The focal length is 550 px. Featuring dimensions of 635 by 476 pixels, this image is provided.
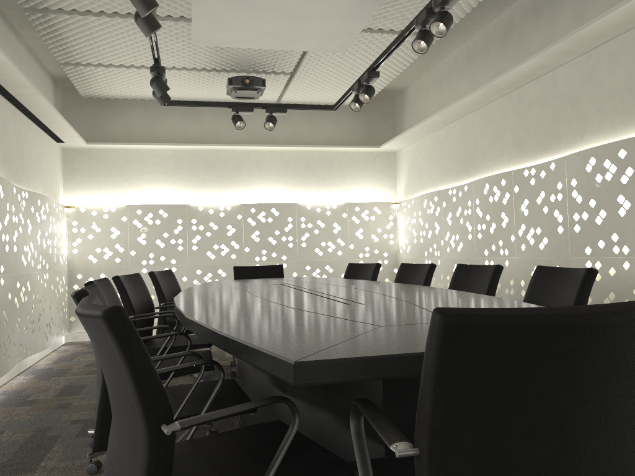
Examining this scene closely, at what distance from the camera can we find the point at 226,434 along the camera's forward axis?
1400 mm

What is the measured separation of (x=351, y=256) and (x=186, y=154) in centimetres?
216

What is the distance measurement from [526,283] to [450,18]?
81.7 inches

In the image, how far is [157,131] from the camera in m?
5.98

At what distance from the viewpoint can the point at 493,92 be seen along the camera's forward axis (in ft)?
13.7

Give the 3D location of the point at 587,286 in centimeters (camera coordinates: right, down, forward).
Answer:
(93, 17, 190)

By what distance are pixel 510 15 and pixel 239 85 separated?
2.23 meters

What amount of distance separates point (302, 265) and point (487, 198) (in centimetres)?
238

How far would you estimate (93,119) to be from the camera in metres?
5.84

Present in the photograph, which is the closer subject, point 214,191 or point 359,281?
point 359,281

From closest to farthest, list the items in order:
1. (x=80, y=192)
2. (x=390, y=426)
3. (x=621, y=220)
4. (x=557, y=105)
(x=390, y=426) → (x=621, y=220) → (x=557, y=105) → (x=80, y=192)

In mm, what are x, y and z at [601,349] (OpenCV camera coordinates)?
(393, 155, 761)

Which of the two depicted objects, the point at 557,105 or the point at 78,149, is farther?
the point at 78,149

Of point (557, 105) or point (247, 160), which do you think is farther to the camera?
point (247, 160)

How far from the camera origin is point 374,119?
6542 millimetres

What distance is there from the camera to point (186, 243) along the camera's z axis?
5866 mm

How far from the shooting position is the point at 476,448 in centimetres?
77

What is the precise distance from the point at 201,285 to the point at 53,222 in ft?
7.70

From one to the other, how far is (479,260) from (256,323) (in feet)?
11.5

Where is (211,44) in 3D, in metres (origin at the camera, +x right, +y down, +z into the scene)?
(-0.66, -1.20, 3.41)

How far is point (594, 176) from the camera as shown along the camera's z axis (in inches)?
128

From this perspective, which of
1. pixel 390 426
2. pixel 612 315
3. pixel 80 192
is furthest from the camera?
pixel 80 192

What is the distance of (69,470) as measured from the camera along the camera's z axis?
2.19 m
